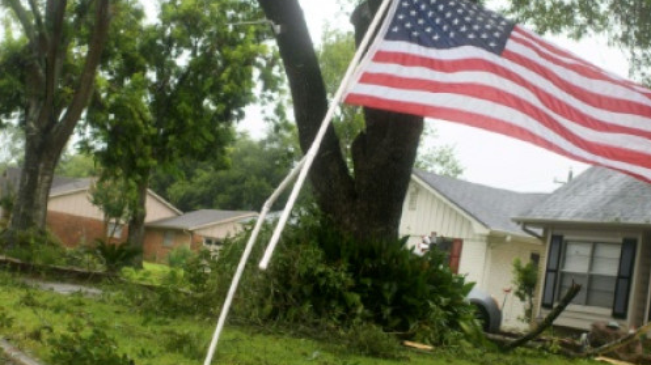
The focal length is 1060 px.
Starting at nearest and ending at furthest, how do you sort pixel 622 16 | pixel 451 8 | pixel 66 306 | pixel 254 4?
pixel 451 8
pixel 66 306
pixel 622 16
pixel 254 4

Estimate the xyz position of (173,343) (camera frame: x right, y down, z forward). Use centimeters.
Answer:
(-149, 158, 1035)

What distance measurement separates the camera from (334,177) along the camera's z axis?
1591 cm

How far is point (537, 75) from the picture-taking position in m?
8.46

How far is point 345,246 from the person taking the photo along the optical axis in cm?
1487

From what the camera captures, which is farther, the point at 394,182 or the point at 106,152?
the point at 106,152

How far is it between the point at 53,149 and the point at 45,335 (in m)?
17.1

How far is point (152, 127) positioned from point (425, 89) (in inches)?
1193

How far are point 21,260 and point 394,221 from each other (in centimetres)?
968

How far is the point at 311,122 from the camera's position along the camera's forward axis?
15826mm

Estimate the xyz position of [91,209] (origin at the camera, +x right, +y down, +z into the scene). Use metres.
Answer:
(-16.84, 1.99, 75.07)

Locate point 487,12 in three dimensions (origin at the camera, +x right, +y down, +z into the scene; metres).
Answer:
(1.29, -1.36, 8.50)

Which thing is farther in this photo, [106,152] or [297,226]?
[106,152]

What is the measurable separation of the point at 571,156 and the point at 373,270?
703 cm

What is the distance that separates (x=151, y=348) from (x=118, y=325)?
228cm

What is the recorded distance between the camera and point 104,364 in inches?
247

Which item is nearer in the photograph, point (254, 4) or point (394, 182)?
point (394, 182)

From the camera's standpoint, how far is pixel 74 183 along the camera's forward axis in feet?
247

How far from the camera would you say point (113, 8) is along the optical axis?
27047mm

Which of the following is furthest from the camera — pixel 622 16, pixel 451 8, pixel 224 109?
pixel 224 109

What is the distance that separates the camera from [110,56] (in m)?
36.3

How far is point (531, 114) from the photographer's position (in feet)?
26.9

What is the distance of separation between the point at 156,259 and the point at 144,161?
127ft
